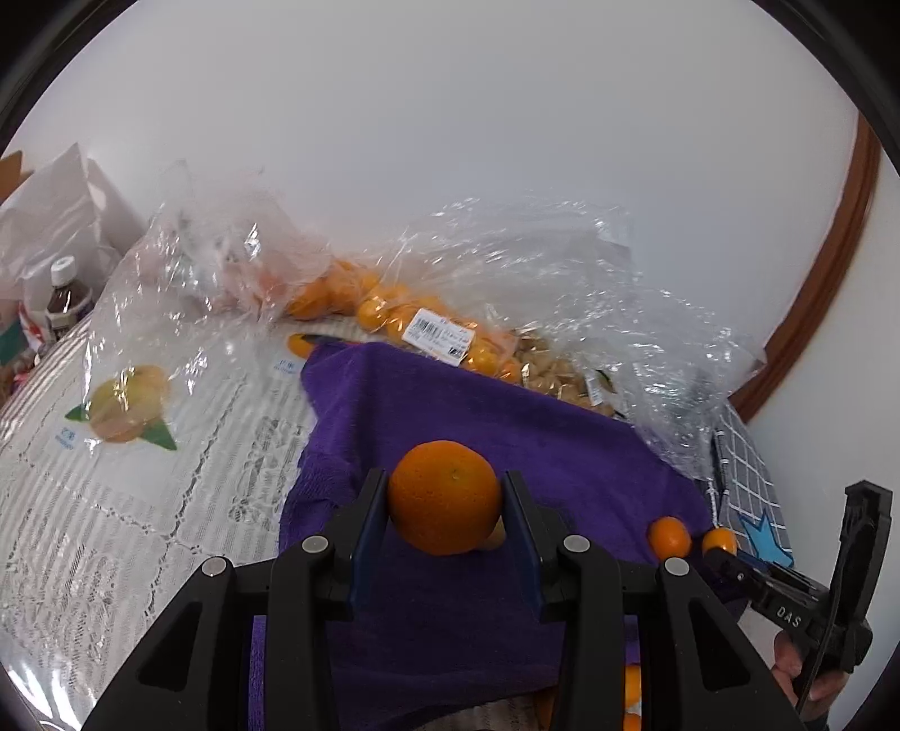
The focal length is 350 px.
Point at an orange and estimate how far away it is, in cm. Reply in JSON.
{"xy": [445, 501], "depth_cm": 10.1}
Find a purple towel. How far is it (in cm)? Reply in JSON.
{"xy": [445, 635], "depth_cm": 13.3}
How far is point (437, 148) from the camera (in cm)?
29.2
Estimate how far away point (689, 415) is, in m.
0.32
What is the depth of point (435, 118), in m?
0.27
